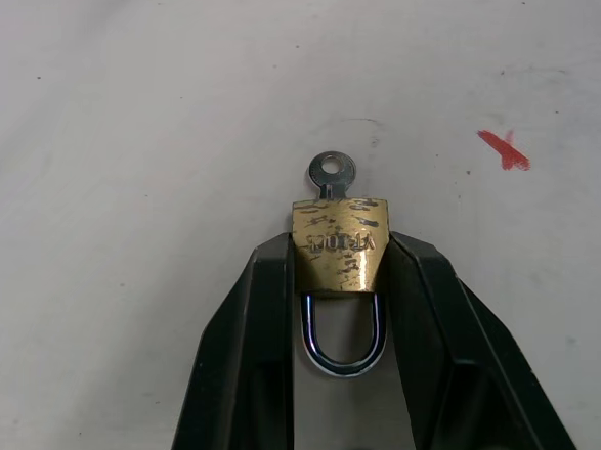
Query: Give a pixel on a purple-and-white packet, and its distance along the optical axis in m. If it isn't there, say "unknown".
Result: unknown
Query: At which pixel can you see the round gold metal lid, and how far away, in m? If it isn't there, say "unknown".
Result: unknown
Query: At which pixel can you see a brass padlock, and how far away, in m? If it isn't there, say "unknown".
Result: (341, 244), 0.091 meters
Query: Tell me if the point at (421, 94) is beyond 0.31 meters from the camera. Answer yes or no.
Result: No.
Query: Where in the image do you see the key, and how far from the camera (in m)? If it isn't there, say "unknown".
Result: (330, 169), 0.114 meters
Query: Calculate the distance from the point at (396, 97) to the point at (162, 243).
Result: About 0.082 meters.
